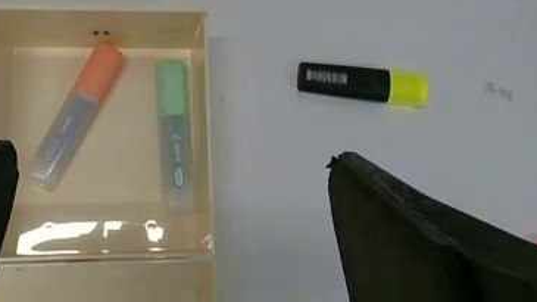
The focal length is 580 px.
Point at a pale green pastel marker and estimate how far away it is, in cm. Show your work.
Pixel: (171, 71)
Opposite edges: (170, 60), (179, 210)
Size in pixels = sqrt((179 - 170)^2 + (210 - 60)^2) = 150 px
Physical size: about 11.6 cm
Distance = focal length * physical size / size in pixels = 580 * 11.6 / 150 = 44.9 cm
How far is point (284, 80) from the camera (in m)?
0.473
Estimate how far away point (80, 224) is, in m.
0.423
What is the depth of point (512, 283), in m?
0.066
